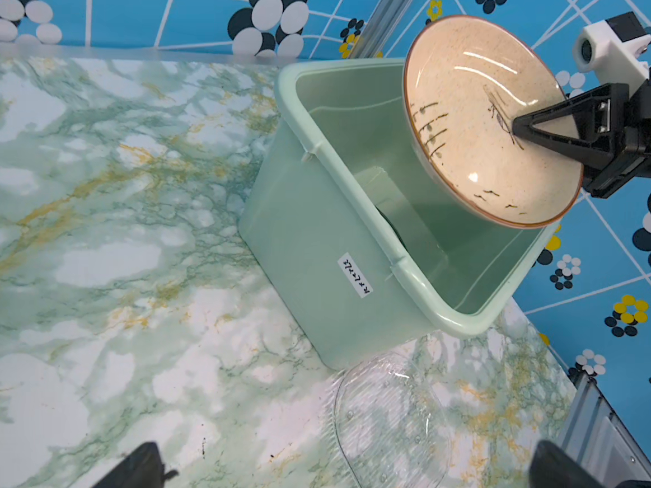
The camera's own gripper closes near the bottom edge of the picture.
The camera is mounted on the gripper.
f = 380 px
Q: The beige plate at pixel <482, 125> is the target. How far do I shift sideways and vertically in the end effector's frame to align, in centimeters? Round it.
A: It's 12 cm right and 3 cm up.
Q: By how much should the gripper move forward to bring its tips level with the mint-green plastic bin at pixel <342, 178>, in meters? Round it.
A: Around 0.21 m forward.
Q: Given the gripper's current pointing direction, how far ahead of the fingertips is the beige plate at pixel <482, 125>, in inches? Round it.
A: It's 11 in.
